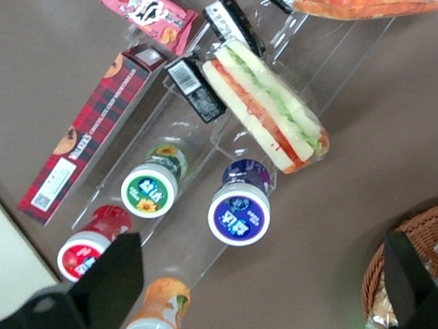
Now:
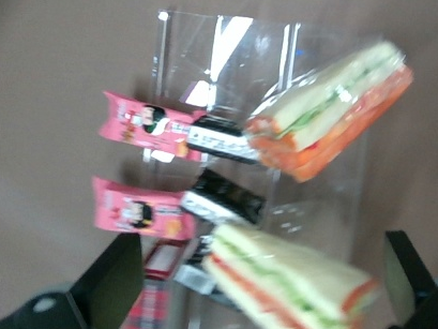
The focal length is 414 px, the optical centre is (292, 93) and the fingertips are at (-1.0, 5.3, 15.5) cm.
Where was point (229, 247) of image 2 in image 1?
[235, 59]
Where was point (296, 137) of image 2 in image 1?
out of view
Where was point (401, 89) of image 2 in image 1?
[436, 5]
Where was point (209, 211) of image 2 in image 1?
[225, 26]
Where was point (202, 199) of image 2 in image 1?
[226, 13]
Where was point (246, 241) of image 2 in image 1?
[255, 59]
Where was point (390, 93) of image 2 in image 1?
[430, 2]
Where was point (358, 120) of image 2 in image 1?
[403, 3]
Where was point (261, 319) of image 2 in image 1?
[244, 119]
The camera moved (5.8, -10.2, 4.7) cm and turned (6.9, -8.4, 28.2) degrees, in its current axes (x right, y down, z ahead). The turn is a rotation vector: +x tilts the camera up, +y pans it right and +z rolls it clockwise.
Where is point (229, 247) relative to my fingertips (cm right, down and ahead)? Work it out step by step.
Same point in image 1: (235, 59)
Lens distortion: small
Corrected for the turn = (235, 59) rotated by (-6.9, 8.4, -28.2) degrees = (297, 123)
Disparity in y = 123 - 247 = -124 px
Pixels from centre = 123 - 93 = 30 px
Depth = (focal length * move down - pixels from centre * move ahead) / disparity = (414 * (-10.2) - 30 * 4.7) / (-124) = (-4222.8 - 141) / (-124) = -4363.8 / (-124) = 35.2 cm
Right of the camera = (x - centre x) * depth / focal length = (229 - 292) * 35.2 / 414 = -5.4 cm
Down from the camera = (y - centre y) * depth / focal length = (247 - 93) * 35.2 / 414 = 13.1 cm
Offset = (right, down, depth) - fingertips = (-5.4, 13.1, 35.2) - (-1.0, 5.3, 15.5) = (-4.4, 7.8, 19.7) cm
Between the fingers? no
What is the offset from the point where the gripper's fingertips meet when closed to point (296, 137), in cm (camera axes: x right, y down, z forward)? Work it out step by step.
Same point in image 1: out of view, so can't triangulate
Depth by eye ~ 25.4 cm
Right of the camera = (x - centre x) * depth / focal length = (296 - 292) * 25.4 / 414 = 0.2 cm
Down from the camera = (y - centre y) * depth / focal length = (137 - 93) * 25.4 / 414 = 2.7 cm
Offset = (right, down, depth) - fingertips = (0.2, 2.7, 25.4) - (-1.0, 5.3, 15.5) = (1.2, -2.6, 9.9) cm
Between the fingers? no
